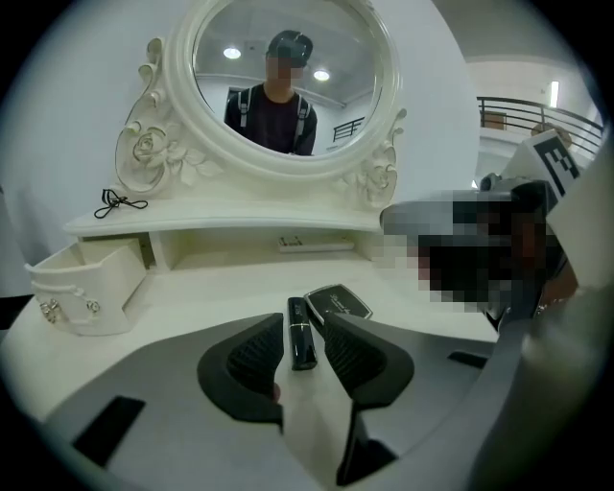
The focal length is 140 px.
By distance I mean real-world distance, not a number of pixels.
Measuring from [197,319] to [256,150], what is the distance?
10.50 inches

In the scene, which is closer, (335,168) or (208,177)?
(208,177)

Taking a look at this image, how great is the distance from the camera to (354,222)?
0.239m

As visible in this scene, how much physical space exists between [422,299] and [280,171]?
0.353 metres

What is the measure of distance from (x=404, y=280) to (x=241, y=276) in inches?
12.11

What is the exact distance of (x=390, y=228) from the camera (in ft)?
0.365

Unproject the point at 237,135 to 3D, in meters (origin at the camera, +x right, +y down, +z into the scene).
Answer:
(-0.115, -0.183, 0.199)

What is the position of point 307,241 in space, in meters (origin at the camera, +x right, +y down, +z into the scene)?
(0.004, -0.006, 0.318)

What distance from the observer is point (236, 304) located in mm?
162

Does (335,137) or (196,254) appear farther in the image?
(335,137)

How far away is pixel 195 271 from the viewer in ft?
0.628

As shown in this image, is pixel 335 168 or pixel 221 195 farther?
pixel 335 168

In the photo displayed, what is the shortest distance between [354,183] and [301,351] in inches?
14.03

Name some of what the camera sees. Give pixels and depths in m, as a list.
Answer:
- slim black lipstick [300, 333]: 0.128 m
- square black compact [339, 301]: 0.165 m

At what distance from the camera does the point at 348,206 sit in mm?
363

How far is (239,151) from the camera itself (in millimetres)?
211

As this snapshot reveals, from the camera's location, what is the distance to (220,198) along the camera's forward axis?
246 mm

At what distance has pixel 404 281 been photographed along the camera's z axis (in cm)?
25.9
